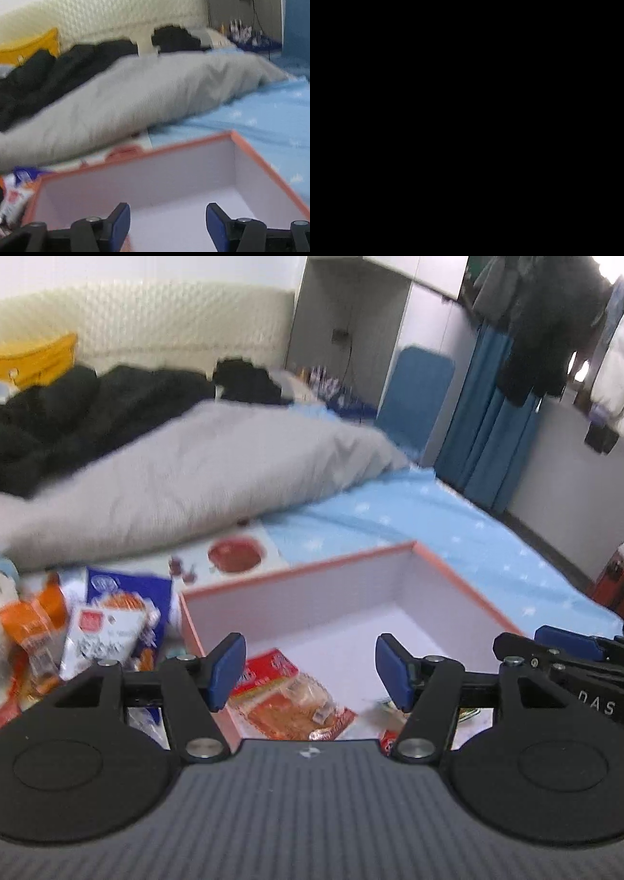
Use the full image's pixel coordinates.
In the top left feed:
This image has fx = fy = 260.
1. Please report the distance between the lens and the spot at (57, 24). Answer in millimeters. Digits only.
1723
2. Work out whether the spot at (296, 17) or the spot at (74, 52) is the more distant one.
spot at (296, 17)
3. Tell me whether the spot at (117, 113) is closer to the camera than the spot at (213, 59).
Yes
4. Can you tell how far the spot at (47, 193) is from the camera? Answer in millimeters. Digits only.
395
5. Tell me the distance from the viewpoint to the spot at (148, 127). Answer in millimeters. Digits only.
699
